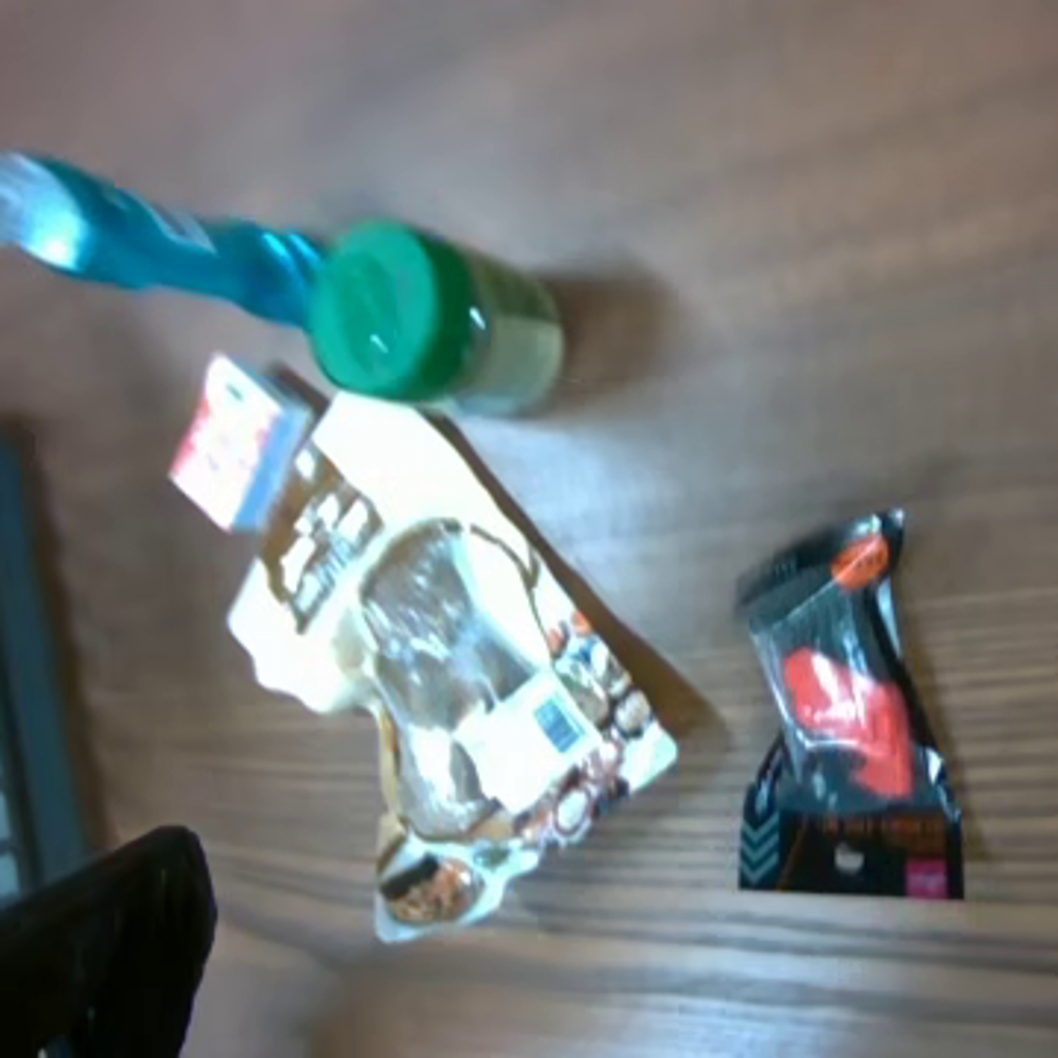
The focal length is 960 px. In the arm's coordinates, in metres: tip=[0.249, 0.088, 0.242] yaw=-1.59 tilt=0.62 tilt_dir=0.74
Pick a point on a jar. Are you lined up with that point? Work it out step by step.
Jar: pixel (433, 324)
Going straight down, the gripper lands at: (1007, 636)
Offset right in the picture ≈ -0.180 m
Offset up in the picture ≈ 0.108 m
Picture right, in the arm's axes = (cos(yaw), sin(yaw)) = (cos(-1.59), sin(-1.59)) = (-0.019, -1.000)
Picture up, in the arm's axes = (-sin(yaw), cos(yaw)) = (1.000, -0.019)
Move = offset right * picture right + offset up * picture up = -0.180 * (-0.019, -1.000) + 0.108 * (1.000, -0.019) = (0.111, 0.178) m
Target = tip + move = (0.249, 0.088) + (0.111, 0.178) = (0.360, 0.266) m
Distance to move = sqrt(0.111^2 + 0.178^2) = 0.210 m
Lined up (within 0.02 m)? 0.210 >= 0.02, so no
